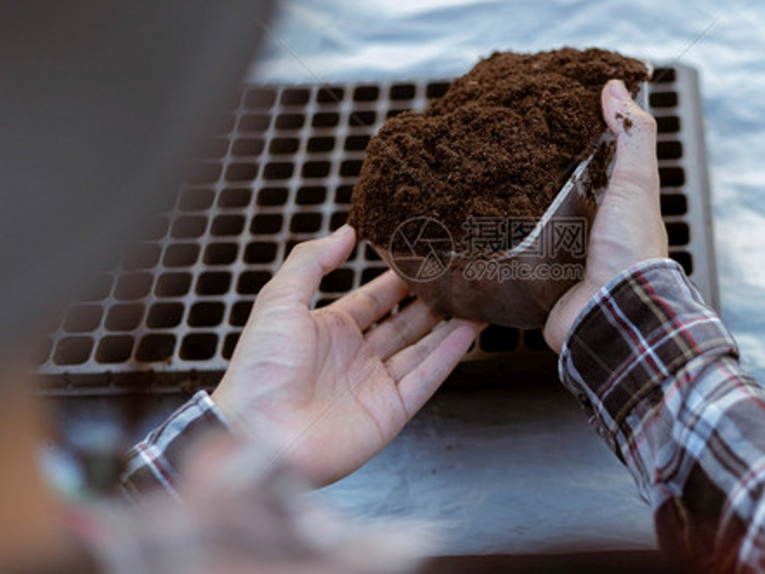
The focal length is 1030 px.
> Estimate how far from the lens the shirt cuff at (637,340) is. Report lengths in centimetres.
About 60.8 centimetres.
